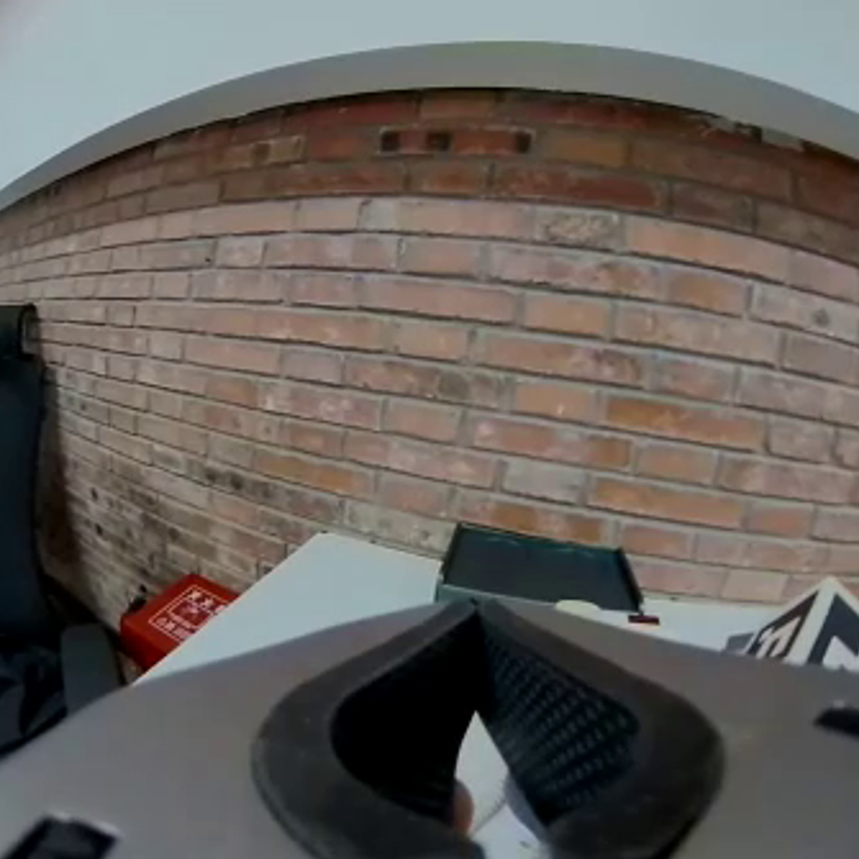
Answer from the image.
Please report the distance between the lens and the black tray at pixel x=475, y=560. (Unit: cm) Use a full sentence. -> The distance from the camera to the black tray at pixel x=475, y=560 is 48.5 cm.
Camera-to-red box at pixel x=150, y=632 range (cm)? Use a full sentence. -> Seen from the camera, the red box at pixel x=150, y=632 lies at a depth of 53.5 cm.
